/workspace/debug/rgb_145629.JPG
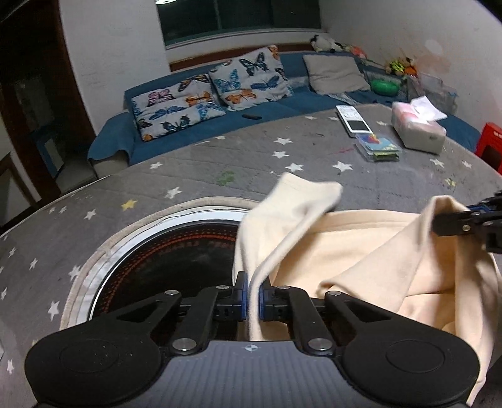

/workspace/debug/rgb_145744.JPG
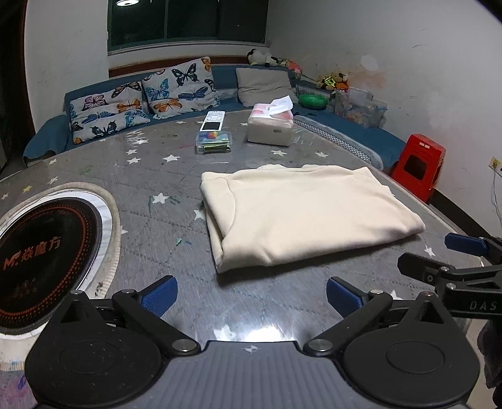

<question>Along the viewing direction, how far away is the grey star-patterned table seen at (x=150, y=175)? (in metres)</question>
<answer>0.334</answer>
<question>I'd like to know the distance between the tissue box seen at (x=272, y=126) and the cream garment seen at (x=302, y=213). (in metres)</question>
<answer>0.247</answer>
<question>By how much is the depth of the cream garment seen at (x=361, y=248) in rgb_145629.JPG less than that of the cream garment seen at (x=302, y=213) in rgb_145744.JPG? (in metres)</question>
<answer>0.041</answer>
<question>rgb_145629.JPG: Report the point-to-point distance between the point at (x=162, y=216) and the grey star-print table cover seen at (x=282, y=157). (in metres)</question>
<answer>0.197</answer>
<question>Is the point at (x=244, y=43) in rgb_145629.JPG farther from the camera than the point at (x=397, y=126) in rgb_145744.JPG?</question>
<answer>yep</answer>
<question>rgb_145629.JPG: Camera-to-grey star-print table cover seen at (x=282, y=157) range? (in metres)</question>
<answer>0.349</answer>
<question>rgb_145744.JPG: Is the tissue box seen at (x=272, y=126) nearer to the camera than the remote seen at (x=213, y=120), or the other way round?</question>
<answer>tissue box</answer>
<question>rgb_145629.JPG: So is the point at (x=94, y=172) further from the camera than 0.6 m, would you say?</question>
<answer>yep</answer>
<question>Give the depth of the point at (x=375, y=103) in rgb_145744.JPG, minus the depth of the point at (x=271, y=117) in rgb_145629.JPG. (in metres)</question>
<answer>0.269</answer>
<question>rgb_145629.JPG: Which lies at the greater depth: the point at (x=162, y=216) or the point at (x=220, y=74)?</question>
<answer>point at (x=220, y=74)</answer>
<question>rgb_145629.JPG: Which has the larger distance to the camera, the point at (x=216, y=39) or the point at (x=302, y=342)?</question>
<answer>point at (x=216, y=39)</answer>
